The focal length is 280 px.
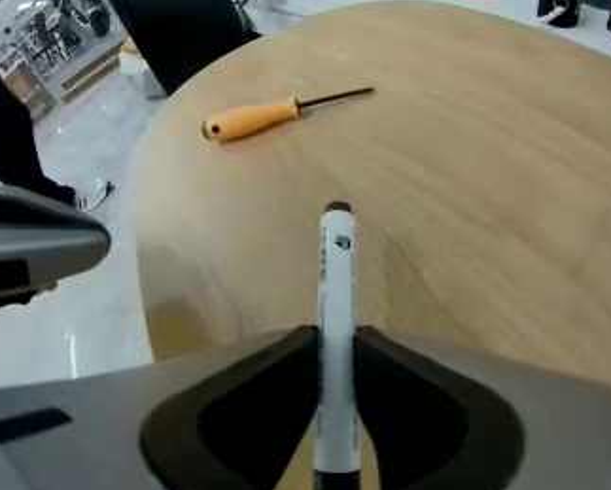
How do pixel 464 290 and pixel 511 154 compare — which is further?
pixel 511 154

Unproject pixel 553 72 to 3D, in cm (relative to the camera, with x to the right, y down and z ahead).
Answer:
(23.3, -15.3, 17.8)

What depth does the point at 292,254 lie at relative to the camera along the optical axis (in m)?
0.18

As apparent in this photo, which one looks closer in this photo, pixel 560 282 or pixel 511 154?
pixel 560 282

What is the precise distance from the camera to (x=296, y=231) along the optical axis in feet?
0.62

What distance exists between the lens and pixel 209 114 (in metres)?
0.31

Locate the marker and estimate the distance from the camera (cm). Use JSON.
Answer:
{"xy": [335, 279], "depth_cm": 12.0}

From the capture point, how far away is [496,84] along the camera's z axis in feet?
0.64

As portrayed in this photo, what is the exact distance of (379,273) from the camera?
0.16m

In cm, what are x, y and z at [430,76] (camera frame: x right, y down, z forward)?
(11.8, -15.8, 22.4)

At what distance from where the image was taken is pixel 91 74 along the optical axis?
2461mm

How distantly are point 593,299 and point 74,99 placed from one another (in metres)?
3.96

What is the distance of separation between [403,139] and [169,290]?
20.4 cm

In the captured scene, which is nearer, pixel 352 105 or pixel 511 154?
pixel 511 154

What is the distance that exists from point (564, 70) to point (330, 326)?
1.016 feet

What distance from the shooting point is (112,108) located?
1.81 metres

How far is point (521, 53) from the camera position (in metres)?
0.20

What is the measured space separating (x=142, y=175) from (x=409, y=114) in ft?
0.91
